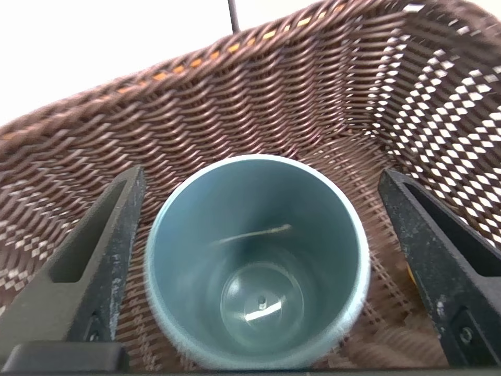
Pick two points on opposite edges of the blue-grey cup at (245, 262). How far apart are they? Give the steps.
Real size ≈ 7.1 cm
Edge pixels: (145, 262), (369, 262)
Size in the image = 369 − 145 = 224 px
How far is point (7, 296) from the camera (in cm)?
16.8
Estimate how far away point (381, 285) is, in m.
0.205
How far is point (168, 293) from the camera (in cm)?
11.7
